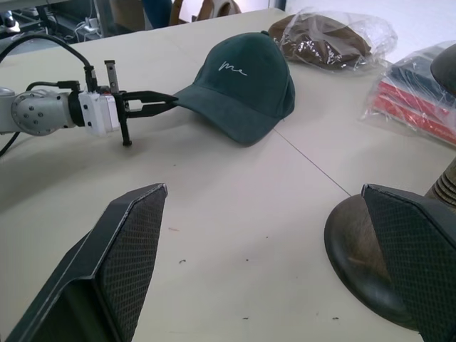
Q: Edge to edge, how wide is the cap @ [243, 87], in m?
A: About 0.160 m
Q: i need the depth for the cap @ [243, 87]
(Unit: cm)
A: About 43.9 cm
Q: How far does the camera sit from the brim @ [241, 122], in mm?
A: About 430 mm
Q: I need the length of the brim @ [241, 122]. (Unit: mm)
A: About 152 mm
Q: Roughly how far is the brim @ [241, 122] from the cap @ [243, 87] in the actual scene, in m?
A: About 0.058 m
